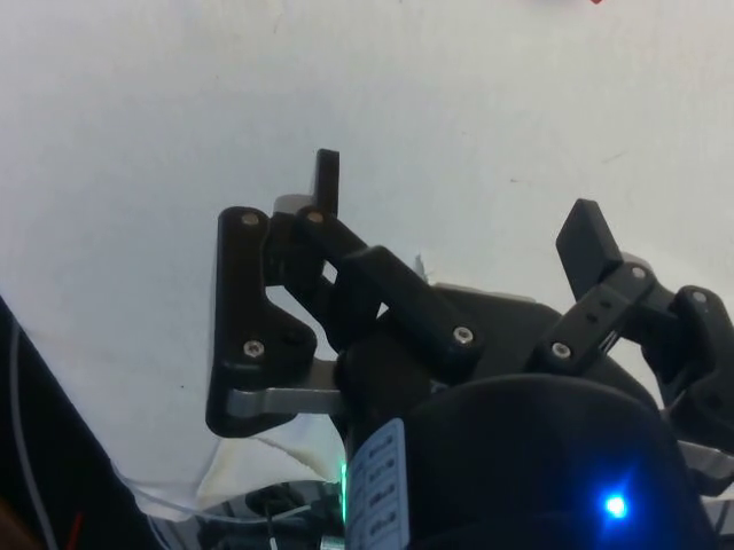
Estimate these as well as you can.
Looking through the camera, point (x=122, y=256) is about 59.0 cm away.
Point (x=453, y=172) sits 53.3 cm from the camera.
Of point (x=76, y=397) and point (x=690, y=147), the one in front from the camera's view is point (x=690, y=147).
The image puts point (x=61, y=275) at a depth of 60.4 cm.
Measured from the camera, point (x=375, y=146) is 51.9 cm away.
